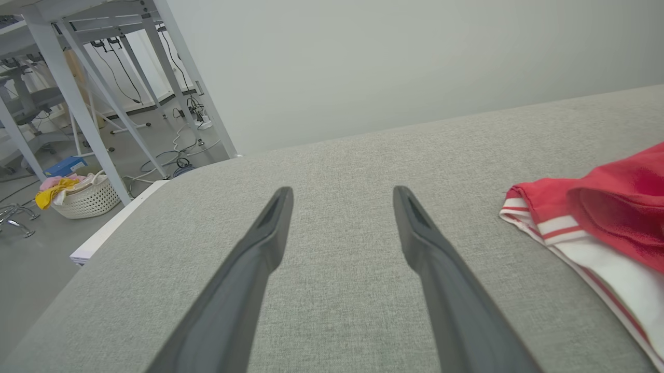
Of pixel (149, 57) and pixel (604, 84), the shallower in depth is pixel (604, 84).
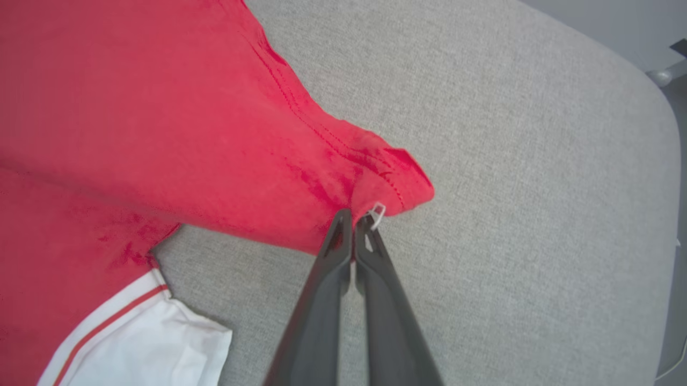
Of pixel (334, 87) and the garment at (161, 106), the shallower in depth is the garment at (161, 106).
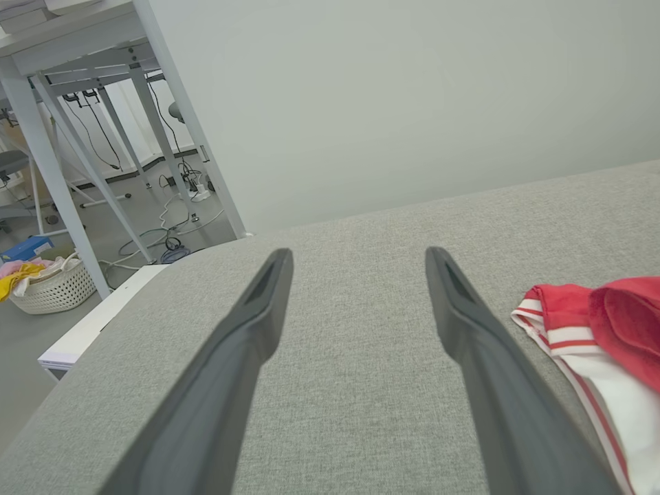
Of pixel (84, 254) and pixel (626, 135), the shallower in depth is pixel (626, 135).
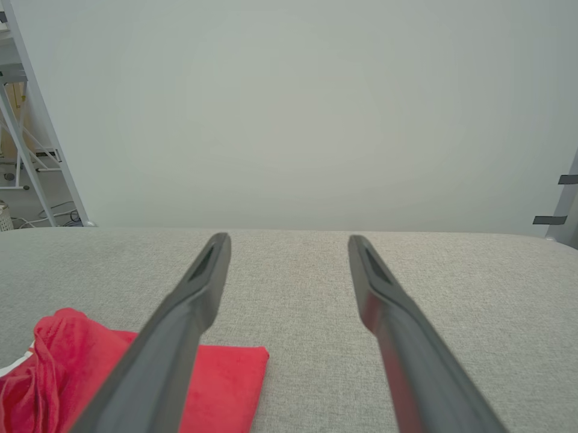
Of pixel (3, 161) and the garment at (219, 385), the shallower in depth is the garment at (219, 385).
